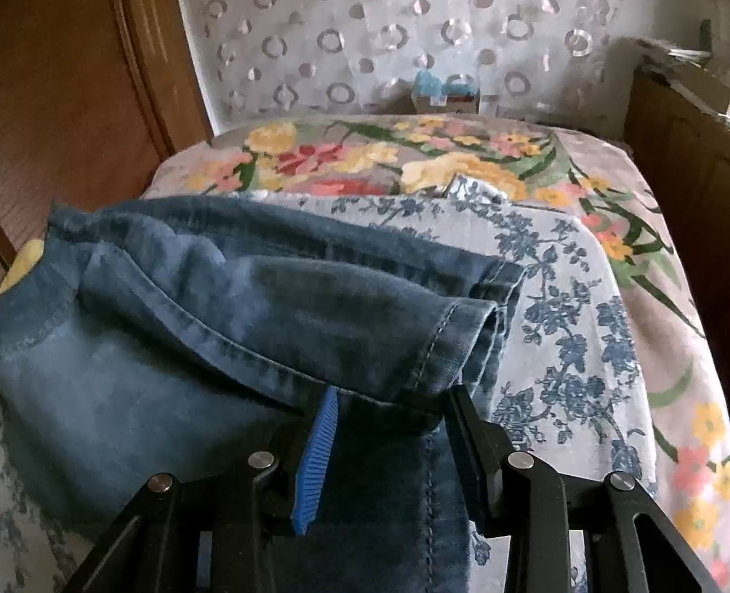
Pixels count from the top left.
Order the spot at 568,288 and the spot at 378,85 by distance to the camera: which is closest?
Pretty sure it's the spot at 568,288.

Is the distance from the camera to the spot at 653,401 greater than the distance to the spot at 385,361?
Yes

What's the depth of the spot at 349,145 in this frame?
Estimated at 40.2in.

